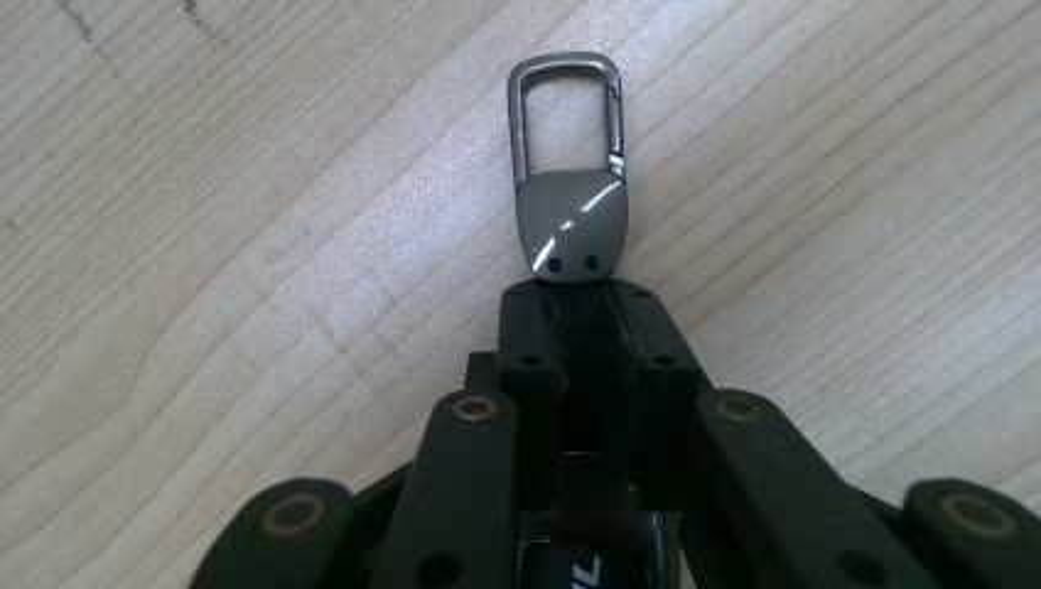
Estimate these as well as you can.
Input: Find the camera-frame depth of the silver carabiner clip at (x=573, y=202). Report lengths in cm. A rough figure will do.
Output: 8 centimetres
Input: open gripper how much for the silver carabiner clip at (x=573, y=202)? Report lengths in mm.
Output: 21 millimetres
